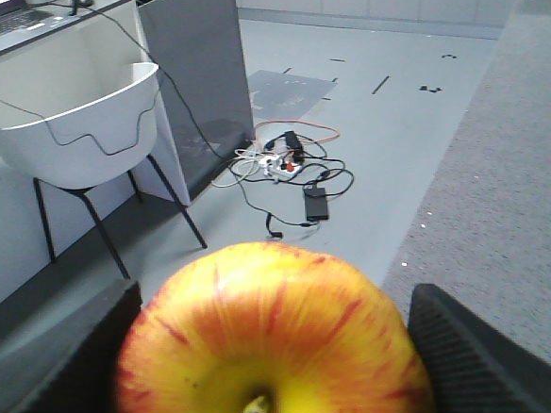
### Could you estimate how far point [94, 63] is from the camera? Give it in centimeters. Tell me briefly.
About 187 centimetres.

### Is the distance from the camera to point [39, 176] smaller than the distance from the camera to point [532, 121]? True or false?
false

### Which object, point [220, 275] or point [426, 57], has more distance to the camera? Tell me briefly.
That's point [426, 57].

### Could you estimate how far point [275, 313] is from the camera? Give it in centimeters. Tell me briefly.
Around 9 centimetres.

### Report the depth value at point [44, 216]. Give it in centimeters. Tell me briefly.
182 centimetres.

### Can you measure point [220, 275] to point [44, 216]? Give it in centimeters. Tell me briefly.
It's about 194 centimetres.

